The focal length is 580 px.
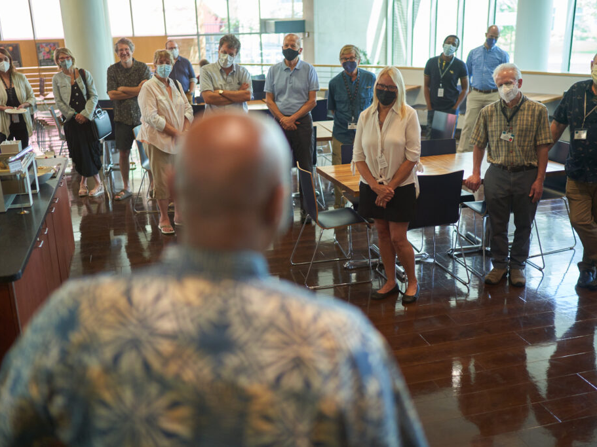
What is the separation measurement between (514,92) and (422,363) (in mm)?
2015

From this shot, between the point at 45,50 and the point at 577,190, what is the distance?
1858 cm

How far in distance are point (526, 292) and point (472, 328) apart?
78 cm

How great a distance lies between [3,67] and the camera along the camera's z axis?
644cm

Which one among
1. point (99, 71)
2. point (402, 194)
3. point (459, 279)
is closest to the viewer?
point (402, 194)

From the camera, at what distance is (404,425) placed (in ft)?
2.86

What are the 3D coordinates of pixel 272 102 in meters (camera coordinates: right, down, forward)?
(-0.26, -1.22, 5.82)

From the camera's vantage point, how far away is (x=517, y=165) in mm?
4194

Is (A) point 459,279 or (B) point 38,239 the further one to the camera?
(A) point 459,279

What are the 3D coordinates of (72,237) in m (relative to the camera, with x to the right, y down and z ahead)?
(-2.00, 0.13, 5.11)

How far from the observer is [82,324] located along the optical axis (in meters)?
0.79

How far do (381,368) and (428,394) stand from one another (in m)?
2.48

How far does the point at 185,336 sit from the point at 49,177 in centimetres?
382

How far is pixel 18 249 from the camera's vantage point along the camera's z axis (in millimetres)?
2875

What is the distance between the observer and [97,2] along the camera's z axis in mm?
9182

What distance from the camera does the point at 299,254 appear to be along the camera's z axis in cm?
520

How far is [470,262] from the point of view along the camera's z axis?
16.3ft

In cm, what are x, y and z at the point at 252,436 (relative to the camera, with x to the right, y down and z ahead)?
(-6, 28, 77)

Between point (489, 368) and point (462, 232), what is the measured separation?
7.91ft

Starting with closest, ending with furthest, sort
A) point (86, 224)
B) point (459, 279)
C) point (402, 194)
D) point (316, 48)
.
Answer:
point (402, 194) → point (459, 279) → point (86, 224) → point (316, 48)

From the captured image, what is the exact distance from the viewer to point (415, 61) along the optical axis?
1403 centimetres

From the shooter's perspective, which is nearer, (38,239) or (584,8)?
(38,239)

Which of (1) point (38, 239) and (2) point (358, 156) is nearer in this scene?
(1) point (38, 239)
